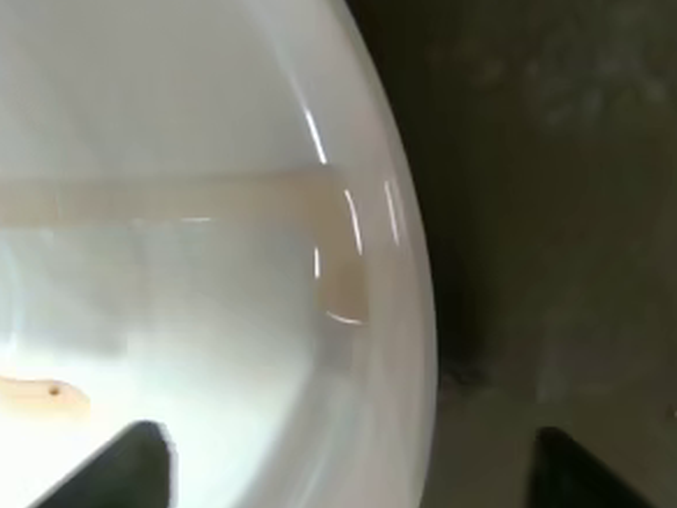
Query: For this image, determine the depth of the point at (462, 1).
[A] 174 mm [B] 26 mm [C] 92 mm [D] 49 mm
Result: C
Query: Kindly provide the distance between the point at (19, 434) and the point at (239, 40).
[A] 112 mm [B] 77 mm
Result: B
Query: Which of the point at (130, 460) and the point at (448, 307) is at the front, depth-wise?
[A] the point at (130, 460) [B] the point at (448, 307)
Result: A
Query: Estimate the true distance between the point at (98, 404) and the point at (397, 112).
[A] 37 mm [B] 236 mm [C] 69 mm [D] 127 mm
Result: C
Query: dist the point at (448, 307) to the point at (462, 1)?
[A] 68 mm [B] 43 mm [C] 175 mm [D] 110 mm
Result: B
Query: Which would the camera see as farther away: the point at (397, 112) or the point at (98, 404)?
[A] the point at (98, 404) [B] the point at (397, 112)
Result: A
Query: Which one is deeper in the image, the point at (19, 434) or the point at (239, 40)?
[A] the point at (239, 40) [B] the point at (19, 434)
Result: B
